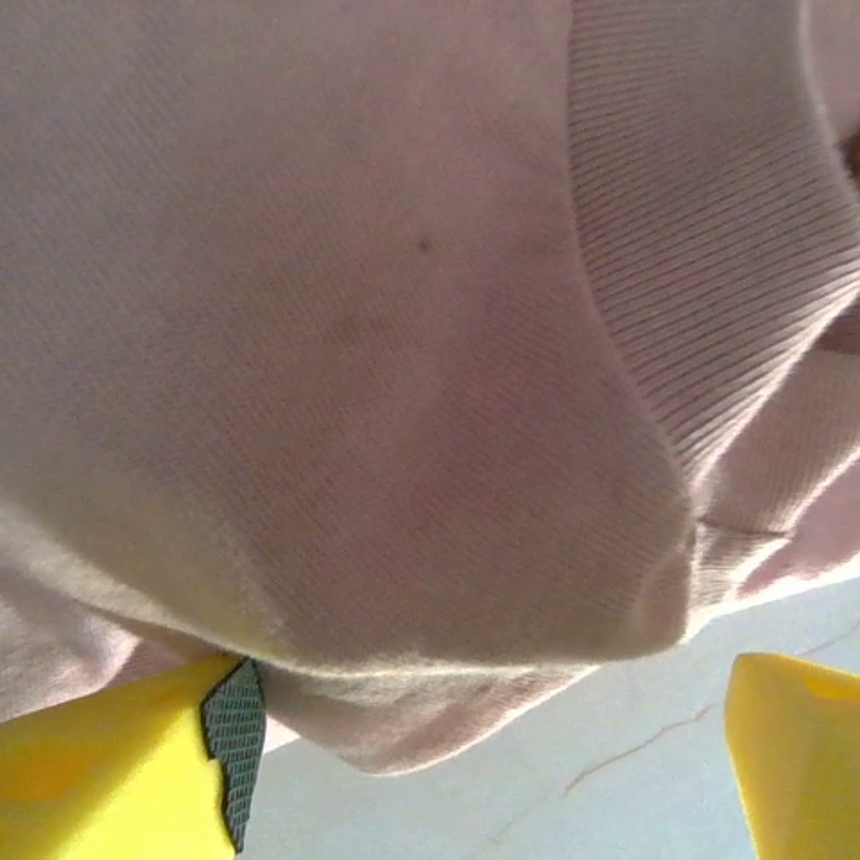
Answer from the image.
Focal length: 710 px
What direction, left or right, puts the gripper in line with the t-shirt seen at [353, 359]?
From what I can see, left.

Using the camera on my hand, how far up or down is the t-shirt seen at [353, 359] from where I point? In mm, please.
A correction of 37 mm up.

How far away along the pointing direction is the t-shirt seen at [353, 359] from the gripper fingertips? In mm, please.
Something like 27 mm.

